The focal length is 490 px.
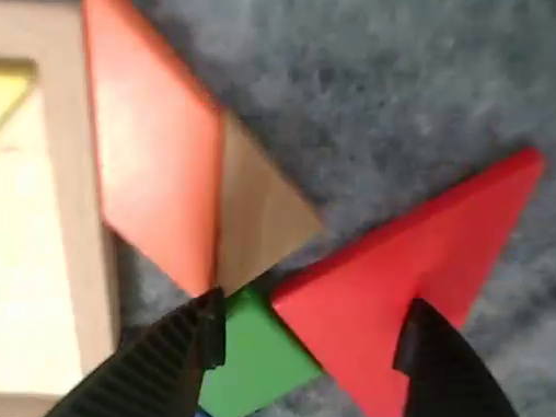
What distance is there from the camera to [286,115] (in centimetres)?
10.6

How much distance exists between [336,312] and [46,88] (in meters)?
0.08

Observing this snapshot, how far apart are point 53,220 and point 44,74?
0.04 metres

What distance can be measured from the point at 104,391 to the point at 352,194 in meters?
0.07

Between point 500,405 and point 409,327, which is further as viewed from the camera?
point 409,327

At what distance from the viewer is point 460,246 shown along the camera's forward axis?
0.12m

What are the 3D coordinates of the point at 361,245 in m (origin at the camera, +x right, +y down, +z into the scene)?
(0.020, 0.009, 0.118)

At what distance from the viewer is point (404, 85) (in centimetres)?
10.3

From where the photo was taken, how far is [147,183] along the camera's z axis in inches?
4.13

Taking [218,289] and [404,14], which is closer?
[404,14]

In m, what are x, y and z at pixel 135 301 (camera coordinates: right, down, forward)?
(-0.038, 0.025, 0.131)

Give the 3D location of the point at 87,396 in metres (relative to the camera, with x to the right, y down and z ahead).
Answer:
(-0.034, 0.034, 0.086)

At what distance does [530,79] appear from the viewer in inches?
4.01

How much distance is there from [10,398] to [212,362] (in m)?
0.07

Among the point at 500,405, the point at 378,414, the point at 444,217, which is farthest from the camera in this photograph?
the point at 378,414

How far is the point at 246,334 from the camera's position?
4.95 inches

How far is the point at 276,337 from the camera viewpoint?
126mm

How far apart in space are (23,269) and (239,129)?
0.07m

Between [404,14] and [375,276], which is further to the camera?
[375,276]

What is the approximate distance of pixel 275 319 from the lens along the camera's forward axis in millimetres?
127

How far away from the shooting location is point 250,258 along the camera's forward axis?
0.12 metres

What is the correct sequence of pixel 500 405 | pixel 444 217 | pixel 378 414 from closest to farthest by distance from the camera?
pixel 500 405
pixel 444 217
pixel 378 414

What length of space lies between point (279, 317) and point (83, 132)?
0.07 m
